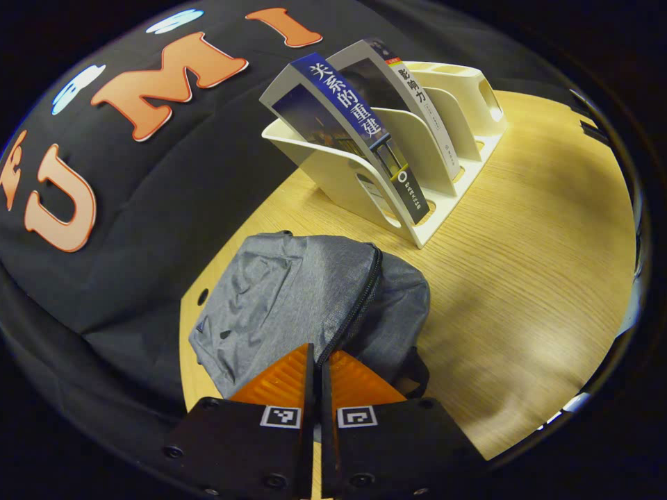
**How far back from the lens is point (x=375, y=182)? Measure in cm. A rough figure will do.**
Close to 18 cm.

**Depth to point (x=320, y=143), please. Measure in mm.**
It's about 256 mm away.

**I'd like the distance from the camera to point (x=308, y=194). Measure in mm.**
Around 487 mm.

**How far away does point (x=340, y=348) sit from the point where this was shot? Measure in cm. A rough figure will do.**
Maybe 13 cm.

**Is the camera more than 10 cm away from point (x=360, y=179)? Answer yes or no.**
Yes

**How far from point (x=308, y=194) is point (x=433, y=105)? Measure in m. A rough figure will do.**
0.34 m or so.

